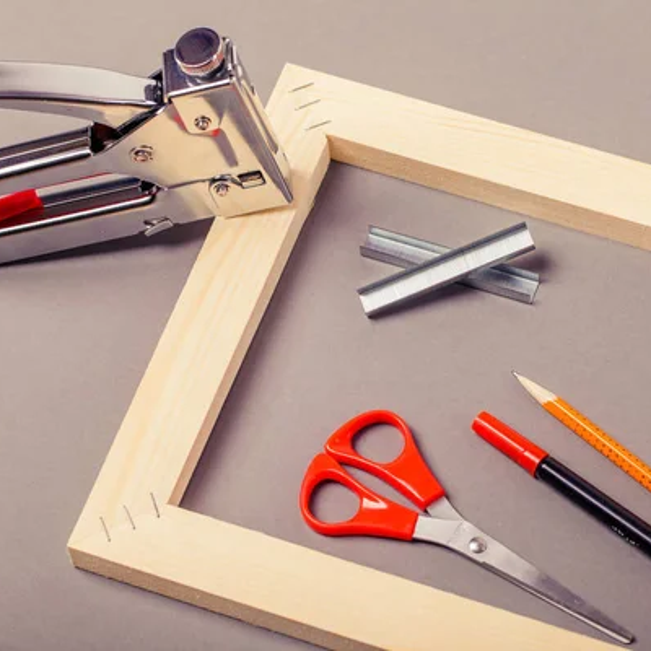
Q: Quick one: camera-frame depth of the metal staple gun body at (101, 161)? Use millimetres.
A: I'd say 864 millimetres.
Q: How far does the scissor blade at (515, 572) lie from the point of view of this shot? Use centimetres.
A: Its depth is about 82.9 centimetres.
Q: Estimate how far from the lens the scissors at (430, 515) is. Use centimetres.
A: The scissors at (430, 515) sits about 84.8 centimetres away.
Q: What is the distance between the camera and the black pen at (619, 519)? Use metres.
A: Its depth is about 0.840 metres.
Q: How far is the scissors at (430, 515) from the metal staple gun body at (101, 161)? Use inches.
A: roughly 8.3 inches
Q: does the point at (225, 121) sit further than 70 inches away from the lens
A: no
